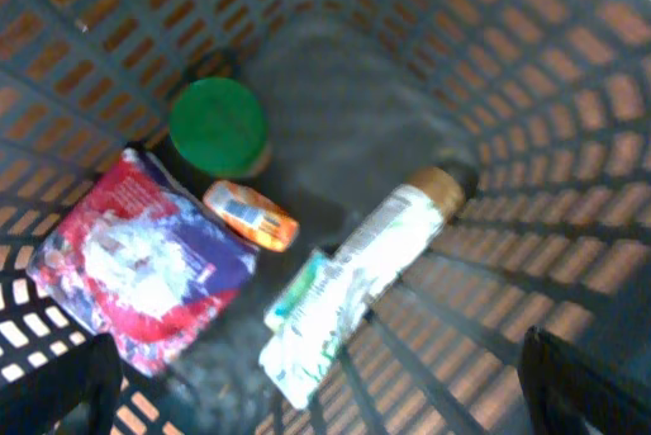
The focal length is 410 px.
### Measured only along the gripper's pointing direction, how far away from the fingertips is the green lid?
21.8 centimetres

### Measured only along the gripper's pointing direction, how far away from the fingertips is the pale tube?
18.8 centimetres

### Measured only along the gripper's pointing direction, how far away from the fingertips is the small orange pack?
20.8 centimetres

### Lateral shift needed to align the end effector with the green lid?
left 7.4 centimetres

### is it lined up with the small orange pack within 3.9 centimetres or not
no

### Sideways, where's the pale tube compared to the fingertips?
right 2.8 centimetres

